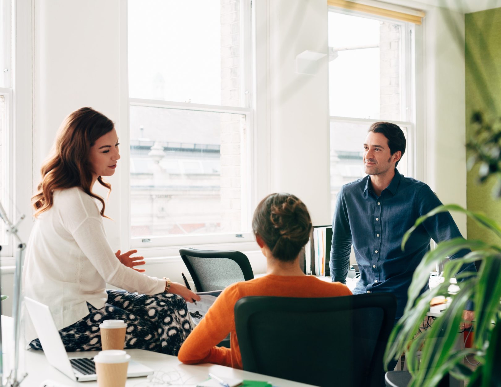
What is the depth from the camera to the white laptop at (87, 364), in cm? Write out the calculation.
Edges: (24, 299), (150, 374)
Real size across the view ≈ 37.7 cm
Size in pixels = sqrt((150 - 24)^2 + (374 - 299)^2) = 147 px
Focal length ≈ 480 px
Depth = focal length * real size / size in pixels = 480 * 37.7 / 147 = 123.1 cm
